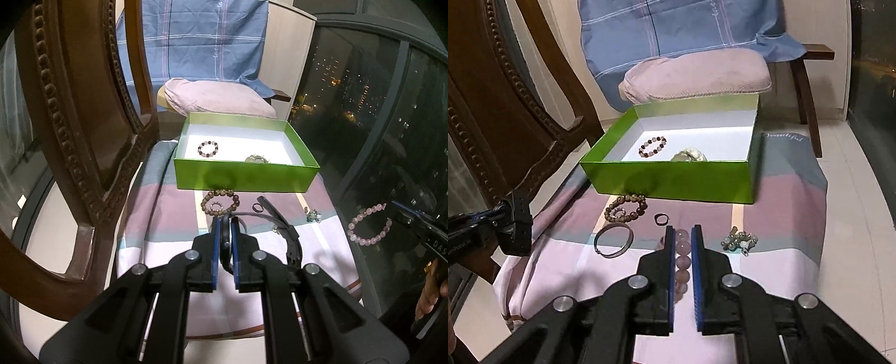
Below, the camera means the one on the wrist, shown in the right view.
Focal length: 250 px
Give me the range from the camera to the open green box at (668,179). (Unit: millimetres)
335 millimetres.
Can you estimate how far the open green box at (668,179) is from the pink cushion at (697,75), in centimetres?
Around 33.3 centimetres, point to point.
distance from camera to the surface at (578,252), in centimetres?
About 33.4 centimetres from the camera.
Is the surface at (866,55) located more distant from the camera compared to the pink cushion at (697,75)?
Yes
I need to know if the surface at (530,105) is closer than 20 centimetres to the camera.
No
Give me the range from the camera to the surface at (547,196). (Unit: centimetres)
Its depth is about 45.2 centimetres.
